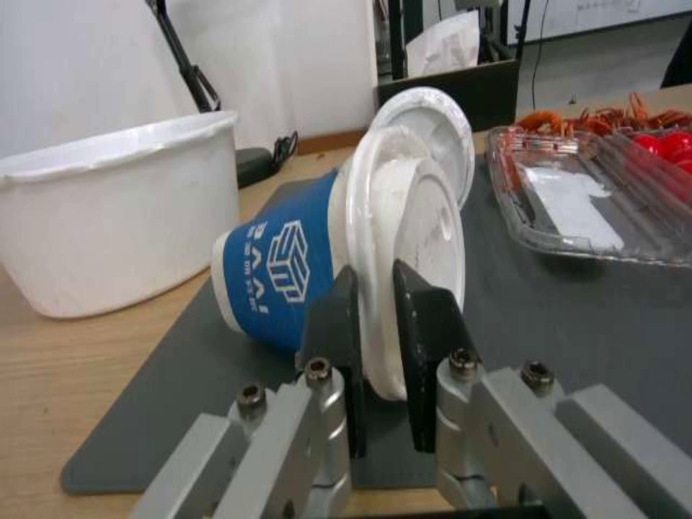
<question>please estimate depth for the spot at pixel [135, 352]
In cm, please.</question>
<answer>23.7 centimetres</answer>
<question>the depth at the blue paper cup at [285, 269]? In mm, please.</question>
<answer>173 millimetres</answer>
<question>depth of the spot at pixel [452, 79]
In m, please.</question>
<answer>0.569 metres</answer>
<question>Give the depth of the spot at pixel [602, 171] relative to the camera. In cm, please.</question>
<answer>29.6 centimetres</answer>
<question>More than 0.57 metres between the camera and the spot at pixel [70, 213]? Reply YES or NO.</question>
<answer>NO</answer>
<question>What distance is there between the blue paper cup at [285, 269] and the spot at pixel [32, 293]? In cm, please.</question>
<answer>25.4 centimetres</answer>
